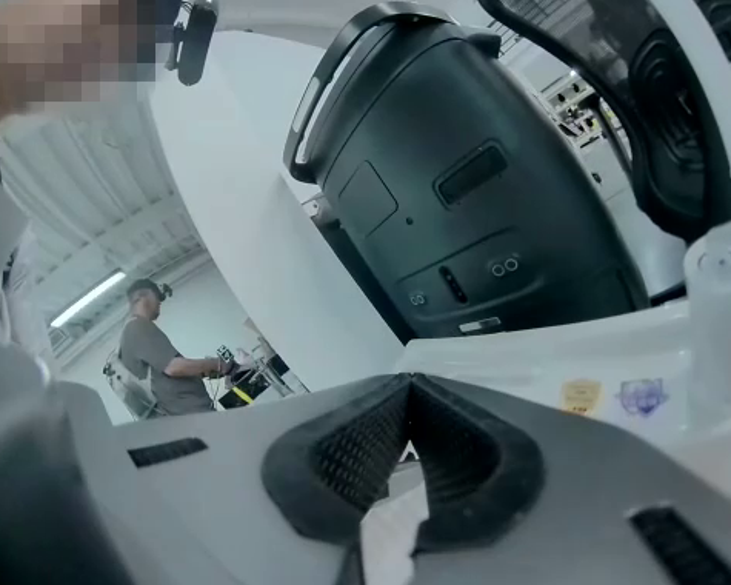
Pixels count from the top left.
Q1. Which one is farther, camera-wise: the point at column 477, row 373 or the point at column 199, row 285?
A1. The point at column 199, row 285.

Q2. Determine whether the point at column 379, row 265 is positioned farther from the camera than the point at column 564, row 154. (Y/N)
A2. Y.

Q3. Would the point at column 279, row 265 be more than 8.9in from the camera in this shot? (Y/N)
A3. Y.

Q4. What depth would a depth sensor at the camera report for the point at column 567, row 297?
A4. 11.5in.

